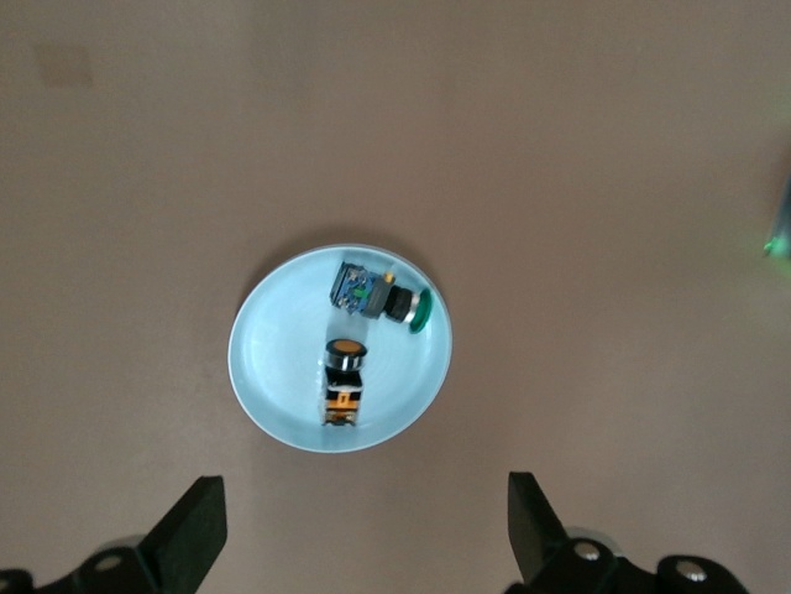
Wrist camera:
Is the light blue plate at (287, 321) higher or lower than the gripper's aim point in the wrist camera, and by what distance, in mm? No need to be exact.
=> 27 millimeters up
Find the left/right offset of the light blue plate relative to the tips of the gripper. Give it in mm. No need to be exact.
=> 82 millimeters left
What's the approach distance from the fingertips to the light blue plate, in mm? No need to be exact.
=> approximately 232 millimeters
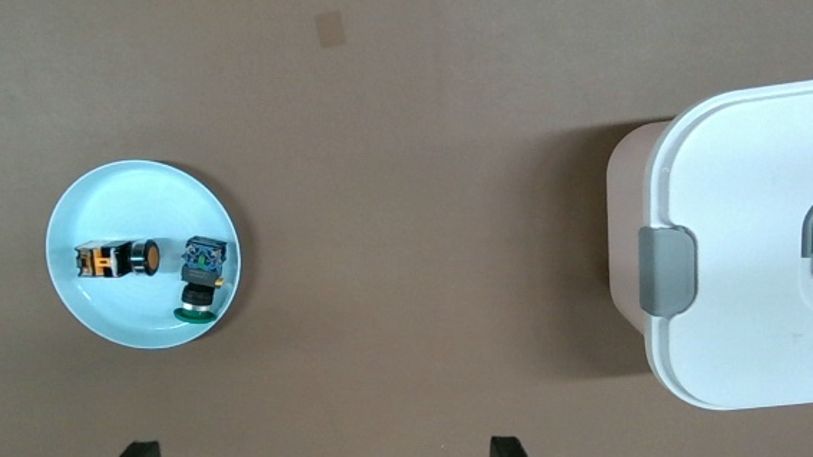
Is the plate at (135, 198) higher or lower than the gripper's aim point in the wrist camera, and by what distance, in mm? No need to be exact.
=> 69 millimeters up
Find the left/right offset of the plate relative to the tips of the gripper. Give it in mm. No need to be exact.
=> 210 millimeters left
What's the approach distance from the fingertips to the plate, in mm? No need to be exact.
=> approximately 374 millimeters
